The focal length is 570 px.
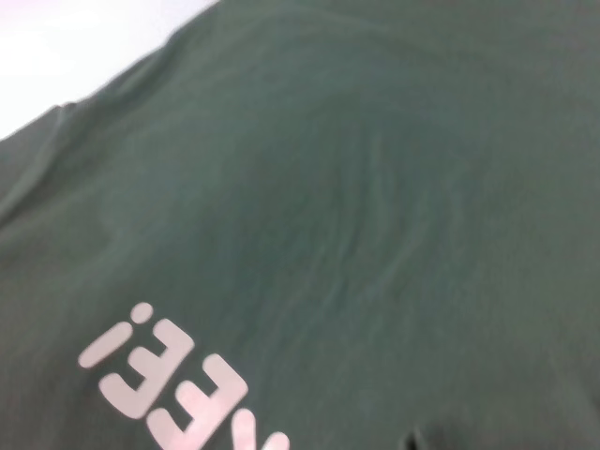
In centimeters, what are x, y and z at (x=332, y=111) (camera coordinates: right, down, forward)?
(2.0, -8.7, 42.4)

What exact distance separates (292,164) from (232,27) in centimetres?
17.6

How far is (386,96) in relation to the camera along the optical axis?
42.3cm

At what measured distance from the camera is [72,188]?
42.8 cm

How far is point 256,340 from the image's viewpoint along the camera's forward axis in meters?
0.329

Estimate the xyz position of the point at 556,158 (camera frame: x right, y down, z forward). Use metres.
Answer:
(0.159, -0.043, 0.362)

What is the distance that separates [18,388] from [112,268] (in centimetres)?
9.0

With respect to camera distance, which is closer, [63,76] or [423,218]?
[423,218]

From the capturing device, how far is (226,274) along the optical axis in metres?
0.358

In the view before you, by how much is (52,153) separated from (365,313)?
0.289 m

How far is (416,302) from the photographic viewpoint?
0.324m

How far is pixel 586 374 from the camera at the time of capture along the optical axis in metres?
0.285

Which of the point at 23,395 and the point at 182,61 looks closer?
the point at 23,395

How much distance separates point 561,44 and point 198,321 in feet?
1.063

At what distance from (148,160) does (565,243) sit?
292mm

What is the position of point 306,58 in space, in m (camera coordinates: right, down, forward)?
(0.000, -0.137, 0.462)

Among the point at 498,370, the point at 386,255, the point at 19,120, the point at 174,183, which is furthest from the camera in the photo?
the point at 19,120

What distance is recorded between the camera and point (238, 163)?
0.411 m

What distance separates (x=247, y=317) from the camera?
33.8cm

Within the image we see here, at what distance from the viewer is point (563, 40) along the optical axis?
0.420 m

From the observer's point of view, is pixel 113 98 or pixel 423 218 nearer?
pixel 423 218

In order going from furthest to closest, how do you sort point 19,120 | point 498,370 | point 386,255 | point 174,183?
point 19,120 → point 174,183 → point 386,255 → point 498,370

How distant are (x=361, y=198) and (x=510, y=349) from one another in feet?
0.432
